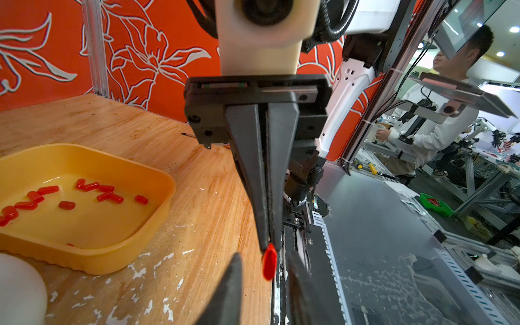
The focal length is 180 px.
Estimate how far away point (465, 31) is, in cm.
54.8
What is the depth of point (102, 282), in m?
0.24
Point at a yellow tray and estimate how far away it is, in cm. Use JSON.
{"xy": [157, 179], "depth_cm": 34.7}
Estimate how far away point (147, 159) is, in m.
0.46
